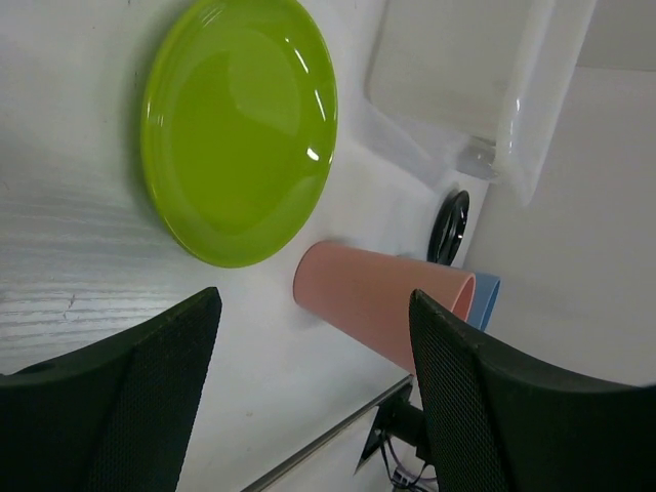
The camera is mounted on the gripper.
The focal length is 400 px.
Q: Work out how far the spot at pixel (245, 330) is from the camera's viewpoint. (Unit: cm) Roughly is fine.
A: roughly 29cm
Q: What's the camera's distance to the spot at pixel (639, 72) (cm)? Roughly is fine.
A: roughly 83cm
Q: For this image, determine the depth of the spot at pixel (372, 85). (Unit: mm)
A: roughly 333mm
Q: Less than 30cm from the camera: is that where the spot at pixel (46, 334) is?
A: yes
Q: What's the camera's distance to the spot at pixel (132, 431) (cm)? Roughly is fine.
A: roughly 9cm
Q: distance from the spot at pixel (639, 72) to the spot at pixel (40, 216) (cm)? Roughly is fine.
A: roughly 107cm
